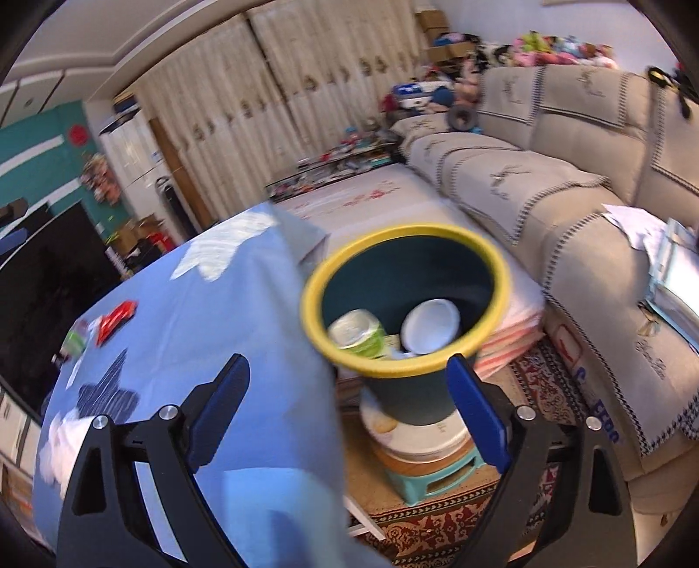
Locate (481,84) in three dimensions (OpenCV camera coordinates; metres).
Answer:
(0.976, -1.463, 1.362)

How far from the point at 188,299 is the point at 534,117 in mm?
1694

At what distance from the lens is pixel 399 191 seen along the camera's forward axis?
1700mm

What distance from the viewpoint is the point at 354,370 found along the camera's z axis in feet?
0.71

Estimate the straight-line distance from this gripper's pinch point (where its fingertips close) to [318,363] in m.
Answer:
0.11

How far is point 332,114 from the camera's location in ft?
7.63

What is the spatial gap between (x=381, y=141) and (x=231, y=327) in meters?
2.48

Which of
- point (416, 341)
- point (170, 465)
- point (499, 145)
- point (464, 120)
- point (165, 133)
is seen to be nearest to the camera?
point (170, 465)

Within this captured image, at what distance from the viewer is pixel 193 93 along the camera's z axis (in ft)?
6.14

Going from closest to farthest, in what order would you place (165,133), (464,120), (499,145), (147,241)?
(499,145), (464,120), (147,241), (165,133)

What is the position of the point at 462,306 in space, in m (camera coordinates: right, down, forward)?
(0.160, 0.029, 0.347)

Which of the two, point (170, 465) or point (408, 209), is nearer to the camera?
point (170, 465)

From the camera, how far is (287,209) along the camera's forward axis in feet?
6.95

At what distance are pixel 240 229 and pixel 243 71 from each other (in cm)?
263.3

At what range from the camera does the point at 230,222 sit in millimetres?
425

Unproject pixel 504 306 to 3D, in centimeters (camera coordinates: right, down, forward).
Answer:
(14.2, 1.9, 21.2)

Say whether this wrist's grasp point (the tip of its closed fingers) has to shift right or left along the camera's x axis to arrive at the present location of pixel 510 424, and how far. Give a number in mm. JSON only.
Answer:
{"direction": "right", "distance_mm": 47}

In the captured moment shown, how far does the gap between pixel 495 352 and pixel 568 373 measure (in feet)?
1.05

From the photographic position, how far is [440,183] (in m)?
1.35

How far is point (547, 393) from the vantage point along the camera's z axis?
0.65 m

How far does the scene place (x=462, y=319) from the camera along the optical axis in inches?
14.01

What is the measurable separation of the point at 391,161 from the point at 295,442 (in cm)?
244.2

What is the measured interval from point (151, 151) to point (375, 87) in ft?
7.43

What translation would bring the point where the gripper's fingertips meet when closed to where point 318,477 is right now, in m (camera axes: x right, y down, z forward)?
(-0.018, 0.080, 0.003)

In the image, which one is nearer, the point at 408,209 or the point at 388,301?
the point at 388,301

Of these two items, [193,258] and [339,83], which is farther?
[339,83]

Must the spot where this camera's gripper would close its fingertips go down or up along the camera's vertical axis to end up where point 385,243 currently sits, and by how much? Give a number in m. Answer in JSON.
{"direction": "up", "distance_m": 0.095}
